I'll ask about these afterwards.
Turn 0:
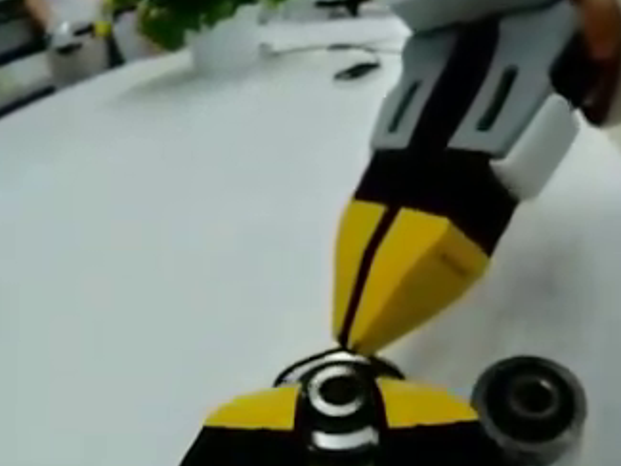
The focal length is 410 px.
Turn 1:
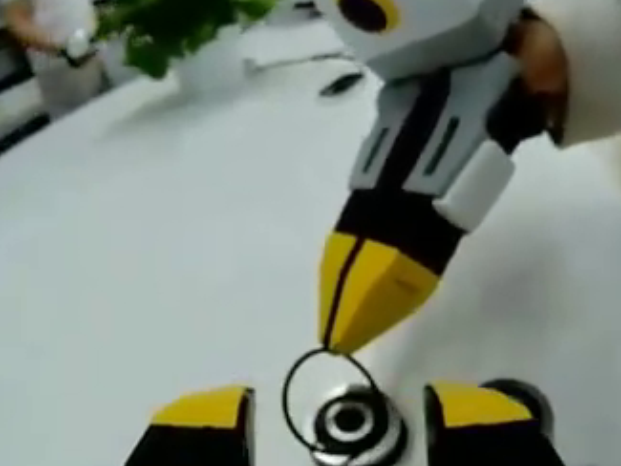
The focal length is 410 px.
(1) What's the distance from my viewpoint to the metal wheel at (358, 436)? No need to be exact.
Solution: 6 in
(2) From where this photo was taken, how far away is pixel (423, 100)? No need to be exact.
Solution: 7 in
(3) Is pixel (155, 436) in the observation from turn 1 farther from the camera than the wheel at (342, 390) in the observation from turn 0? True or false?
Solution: False
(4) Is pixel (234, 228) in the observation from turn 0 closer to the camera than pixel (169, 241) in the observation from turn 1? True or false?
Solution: True
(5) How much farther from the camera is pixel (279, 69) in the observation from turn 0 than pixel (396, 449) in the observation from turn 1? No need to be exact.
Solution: 21 in
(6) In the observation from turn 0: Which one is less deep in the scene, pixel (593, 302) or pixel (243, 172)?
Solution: Pixel (593, 302)
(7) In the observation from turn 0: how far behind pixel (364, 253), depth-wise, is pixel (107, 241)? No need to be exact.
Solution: 5 in
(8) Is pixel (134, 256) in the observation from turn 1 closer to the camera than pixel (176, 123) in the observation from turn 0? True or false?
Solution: True
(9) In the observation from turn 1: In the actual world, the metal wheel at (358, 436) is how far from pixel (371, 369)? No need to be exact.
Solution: 2 in
